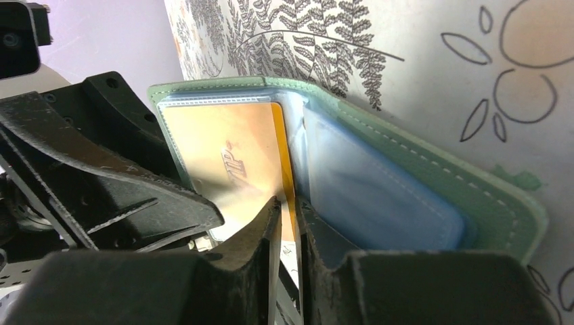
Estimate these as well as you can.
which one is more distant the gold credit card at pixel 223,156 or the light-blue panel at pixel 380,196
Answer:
the gold credit card
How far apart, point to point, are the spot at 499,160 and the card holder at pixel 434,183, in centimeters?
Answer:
1.8 centimeters
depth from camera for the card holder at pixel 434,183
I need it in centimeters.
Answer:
7.1 centimeters
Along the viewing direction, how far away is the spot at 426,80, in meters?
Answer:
0.064 meters
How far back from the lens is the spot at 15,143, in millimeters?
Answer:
145 millimeters
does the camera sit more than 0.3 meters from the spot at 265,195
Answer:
no
